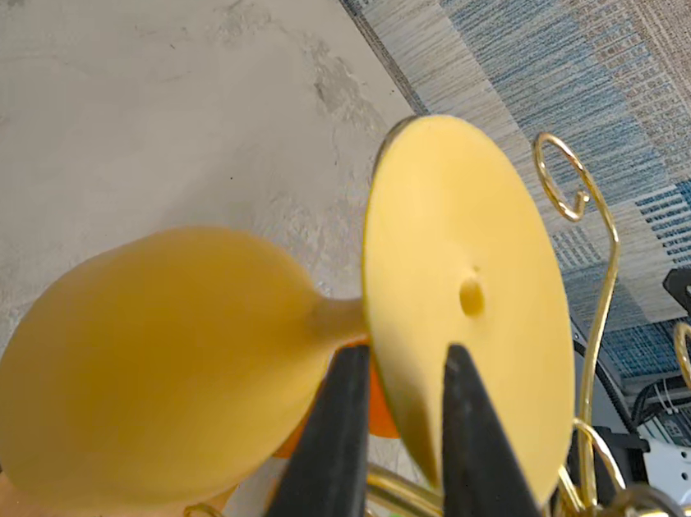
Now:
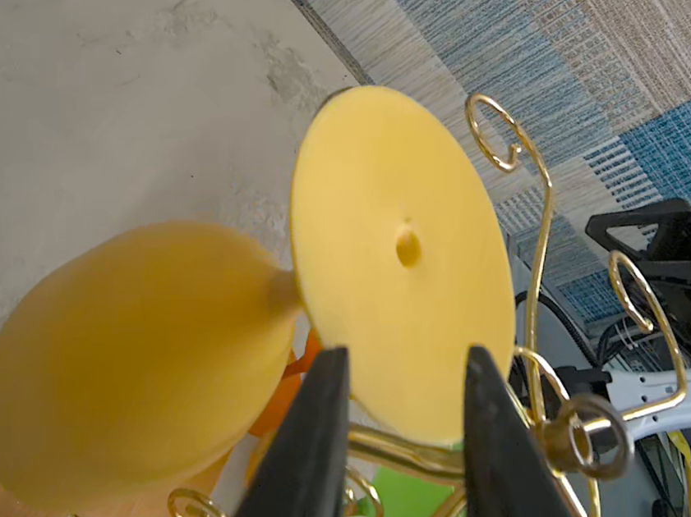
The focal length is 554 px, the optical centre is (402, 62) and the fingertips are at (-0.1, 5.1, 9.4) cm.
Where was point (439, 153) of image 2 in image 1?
[508, 196]
